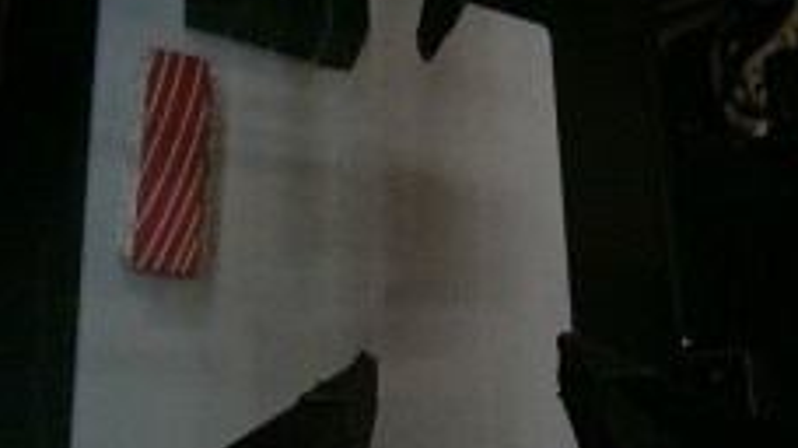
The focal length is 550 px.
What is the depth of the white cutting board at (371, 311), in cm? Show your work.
Real size ~ 29.1 cm
Opposite edges: (82, 311), (568, 311)
Size in pixels = 568 - 82 = 486 px
Distance = focal length * real size / size in pixels = 550 * 29.1 / 486 = 32.9 cm
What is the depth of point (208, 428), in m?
0.275
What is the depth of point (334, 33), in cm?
30.6
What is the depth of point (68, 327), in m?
0.255
